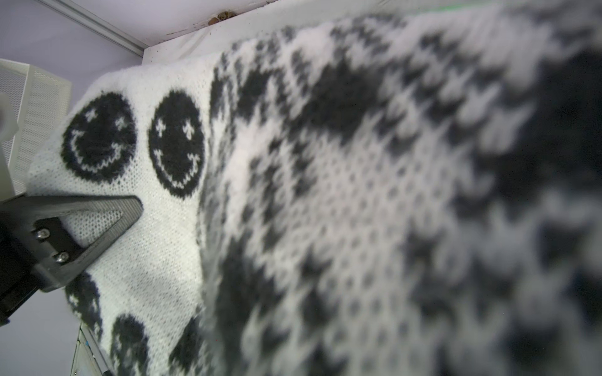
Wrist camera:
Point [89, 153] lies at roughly 17 centimetres from the camera.
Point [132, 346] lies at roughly 14 centimetres from the camera.
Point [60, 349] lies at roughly 59 centimetres from the camera.
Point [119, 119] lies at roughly 17 centimetres from the camera.
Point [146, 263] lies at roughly 16 centimetres from the camera.
